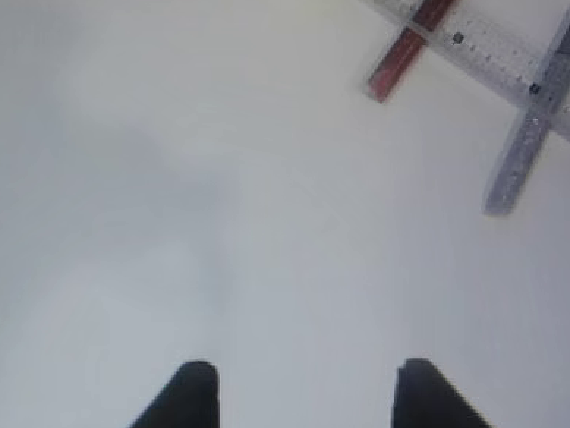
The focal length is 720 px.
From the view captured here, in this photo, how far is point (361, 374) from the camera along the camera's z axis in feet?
1.27

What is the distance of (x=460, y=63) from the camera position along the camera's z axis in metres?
0.41

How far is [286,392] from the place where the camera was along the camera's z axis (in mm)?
389

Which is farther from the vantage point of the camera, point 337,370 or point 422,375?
point 337,370

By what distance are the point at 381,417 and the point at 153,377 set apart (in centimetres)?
12.5

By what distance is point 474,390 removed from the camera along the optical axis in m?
0.39

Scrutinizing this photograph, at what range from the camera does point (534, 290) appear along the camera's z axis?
390 mm

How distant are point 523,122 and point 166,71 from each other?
20.4cm

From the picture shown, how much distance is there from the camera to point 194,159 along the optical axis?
0.41 meters

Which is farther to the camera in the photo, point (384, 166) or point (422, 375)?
point (384, 166)

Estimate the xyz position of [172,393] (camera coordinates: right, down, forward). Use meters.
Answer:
(-0.016, 0.026, 0.104)

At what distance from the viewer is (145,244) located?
403 millimetres

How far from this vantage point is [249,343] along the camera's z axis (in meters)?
0.39

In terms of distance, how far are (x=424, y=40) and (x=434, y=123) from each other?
0.155 ft

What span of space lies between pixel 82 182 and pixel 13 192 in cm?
3.9

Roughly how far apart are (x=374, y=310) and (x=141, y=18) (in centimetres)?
21.4

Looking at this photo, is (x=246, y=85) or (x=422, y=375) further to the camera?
(x=246, y=85)

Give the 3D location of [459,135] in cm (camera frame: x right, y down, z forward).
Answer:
(9.8, -4.4, 40.4)

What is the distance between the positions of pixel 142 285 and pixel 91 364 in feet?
0.17

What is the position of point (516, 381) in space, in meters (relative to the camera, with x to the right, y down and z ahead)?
(0.124, 0.090, 0.384)

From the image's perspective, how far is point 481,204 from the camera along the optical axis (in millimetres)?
398
